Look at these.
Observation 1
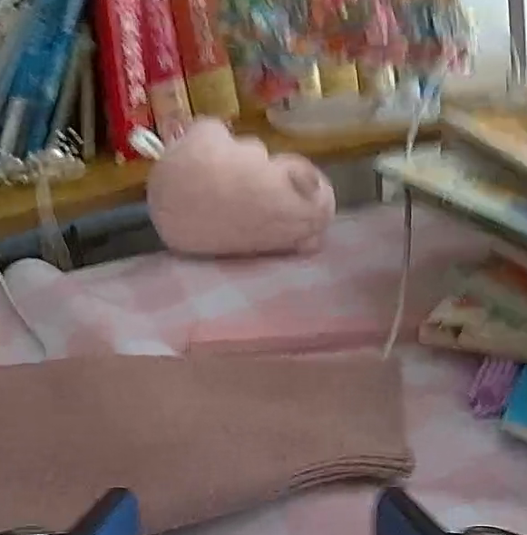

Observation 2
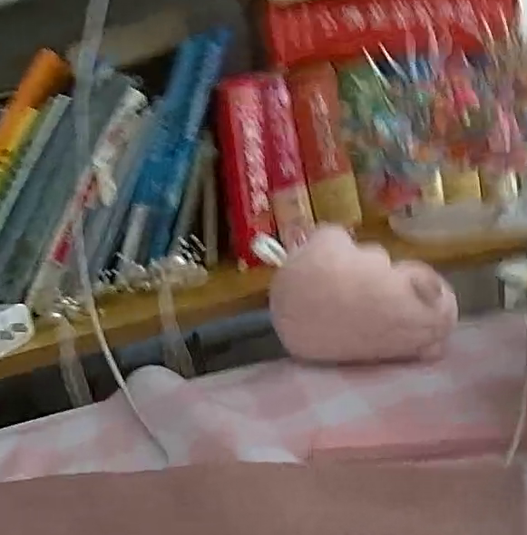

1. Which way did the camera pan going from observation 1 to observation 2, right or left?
left
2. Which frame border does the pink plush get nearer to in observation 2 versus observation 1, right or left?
right
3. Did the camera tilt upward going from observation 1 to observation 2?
yes
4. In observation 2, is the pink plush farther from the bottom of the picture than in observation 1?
no
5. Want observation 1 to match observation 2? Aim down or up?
up
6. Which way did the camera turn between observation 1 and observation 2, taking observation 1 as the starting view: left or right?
left
